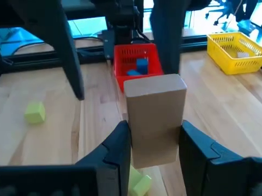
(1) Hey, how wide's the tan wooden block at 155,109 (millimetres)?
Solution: 28
